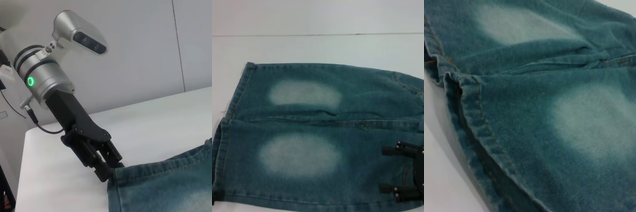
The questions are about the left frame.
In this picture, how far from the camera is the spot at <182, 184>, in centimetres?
47.2 centimetres
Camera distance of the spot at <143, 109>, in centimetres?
85.6 centimetres
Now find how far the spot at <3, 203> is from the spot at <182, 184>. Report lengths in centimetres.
79.9 centimetres
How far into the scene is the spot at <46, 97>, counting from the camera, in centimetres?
53.5 centimetres
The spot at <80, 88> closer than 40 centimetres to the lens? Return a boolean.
False
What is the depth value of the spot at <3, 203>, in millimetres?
1135 millimetres
